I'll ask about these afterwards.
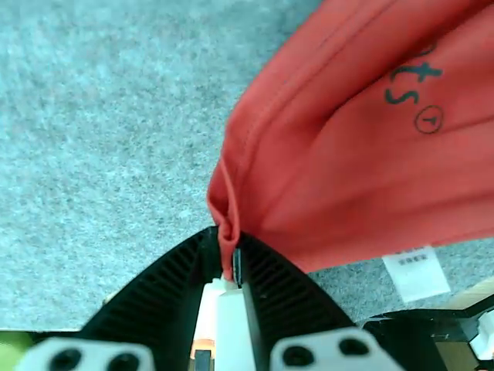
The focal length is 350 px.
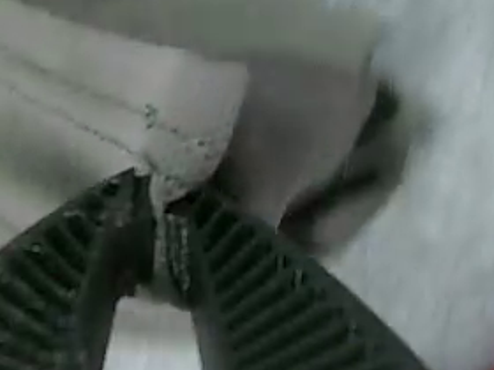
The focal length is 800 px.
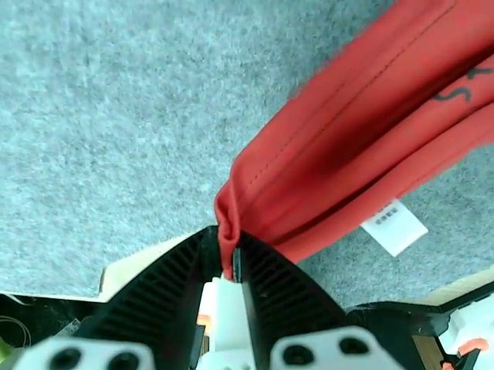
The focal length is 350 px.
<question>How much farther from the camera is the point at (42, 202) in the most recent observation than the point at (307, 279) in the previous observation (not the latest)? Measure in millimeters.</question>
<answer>92</answer>
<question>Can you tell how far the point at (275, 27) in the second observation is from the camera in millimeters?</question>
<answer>236</answer>
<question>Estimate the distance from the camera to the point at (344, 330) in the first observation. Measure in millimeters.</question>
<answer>80</answer>
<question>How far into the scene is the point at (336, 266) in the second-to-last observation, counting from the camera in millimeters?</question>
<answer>278</answer>
